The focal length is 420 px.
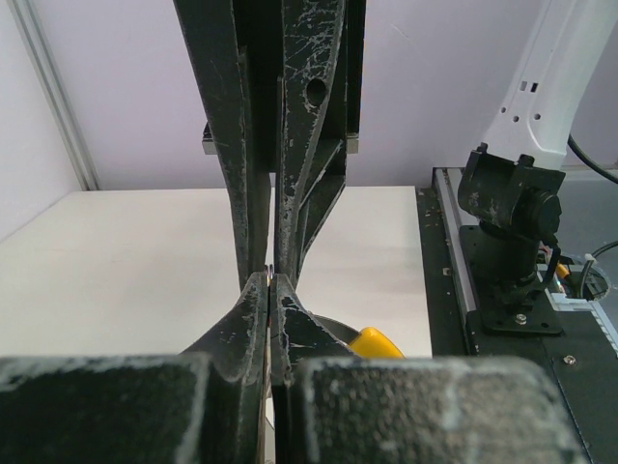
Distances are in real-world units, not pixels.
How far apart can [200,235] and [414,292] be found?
337mm

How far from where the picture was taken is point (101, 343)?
1.485 ft

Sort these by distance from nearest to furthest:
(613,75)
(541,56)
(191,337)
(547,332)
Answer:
(541,56), (547,332), (191,337), (613,75)

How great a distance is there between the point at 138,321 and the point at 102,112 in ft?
1.707

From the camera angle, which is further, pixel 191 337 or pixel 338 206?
pixel 338 206

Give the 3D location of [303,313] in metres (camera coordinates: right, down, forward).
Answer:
(-0.002, 0.020, 0.104)

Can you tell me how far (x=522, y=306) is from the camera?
1.432ft

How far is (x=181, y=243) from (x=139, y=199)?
21.7cm

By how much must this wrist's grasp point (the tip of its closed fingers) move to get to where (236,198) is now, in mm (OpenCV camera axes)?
(-13, -31, 5)

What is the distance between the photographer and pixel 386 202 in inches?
27.12

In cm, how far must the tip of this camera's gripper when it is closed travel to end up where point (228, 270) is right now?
42.1

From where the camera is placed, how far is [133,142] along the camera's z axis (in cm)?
83.1

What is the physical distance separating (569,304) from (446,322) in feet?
0.406

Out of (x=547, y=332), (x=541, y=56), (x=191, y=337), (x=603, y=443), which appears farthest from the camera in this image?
(x=191, y=337)

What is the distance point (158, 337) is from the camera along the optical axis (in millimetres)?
457

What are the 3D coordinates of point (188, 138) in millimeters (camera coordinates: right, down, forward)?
(-239, -185, 810)

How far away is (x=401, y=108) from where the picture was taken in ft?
2.384

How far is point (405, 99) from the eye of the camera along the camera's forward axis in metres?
0.718

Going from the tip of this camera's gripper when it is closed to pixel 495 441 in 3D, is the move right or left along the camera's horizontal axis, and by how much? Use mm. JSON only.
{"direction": "right", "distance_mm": 28}

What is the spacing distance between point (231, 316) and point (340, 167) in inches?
4.57

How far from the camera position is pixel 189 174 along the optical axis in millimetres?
850

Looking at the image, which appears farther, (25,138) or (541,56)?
(25,138)

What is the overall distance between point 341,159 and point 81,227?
65.4 centimetres

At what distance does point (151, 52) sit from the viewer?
73.4 cm

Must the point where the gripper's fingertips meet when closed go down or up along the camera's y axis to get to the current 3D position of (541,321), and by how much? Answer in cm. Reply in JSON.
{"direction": "down", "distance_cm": 6.9}

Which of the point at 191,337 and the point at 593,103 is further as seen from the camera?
the point at 593,103

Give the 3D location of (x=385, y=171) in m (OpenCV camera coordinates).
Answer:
(0.141, -0.112, 0.789)
